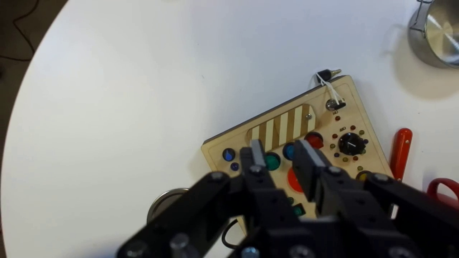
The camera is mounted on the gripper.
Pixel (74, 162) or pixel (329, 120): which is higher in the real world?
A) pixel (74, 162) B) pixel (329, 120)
B
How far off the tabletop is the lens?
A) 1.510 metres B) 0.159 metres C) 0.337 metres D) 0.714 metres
C
